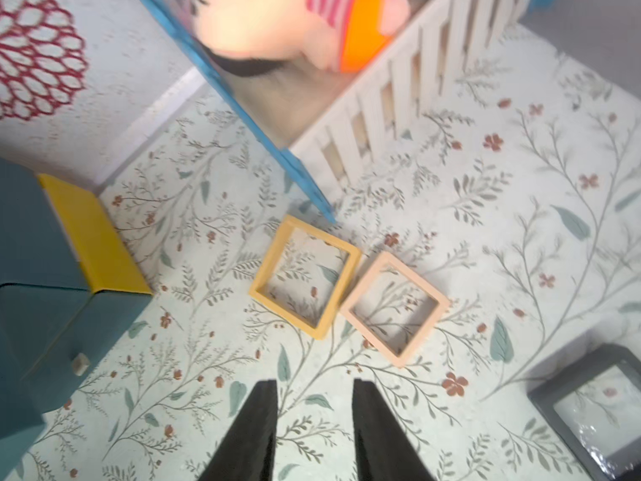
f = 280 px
Kindly provide the distance between the yellow box at 306,276 and the spot at pixel 582,14. (in m) -> ~0.356 metres
From the camera, how far is the yellow box at 306,276 in m? -> ~0.302 metres
Camera-to-spot at pixel 517,466 range in m? -> ~0.222 metres
is the spot at pixel 582,14 behind the spot at pixel 405,44 depth-wise
Return a boolean. -> True
what depth is the spot at pixel 302,370 at
(in m) -> ~0.284 metres
What's the range from the camera to the spot at pixel 8,387 in m? -> ~0.165 metres
